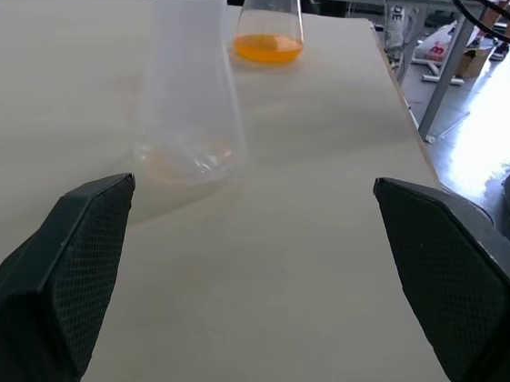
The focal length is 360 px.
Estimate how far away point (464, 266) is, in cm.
6.4
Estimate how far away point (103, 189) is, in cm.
8.1
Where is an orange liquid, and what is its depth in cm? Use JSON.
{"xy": [269, 49], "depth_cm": 43.7}
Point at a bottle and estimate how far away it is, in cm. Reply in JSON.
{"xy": [269, 29], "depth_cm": 42.3}
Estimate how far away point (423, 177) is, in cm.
27.8
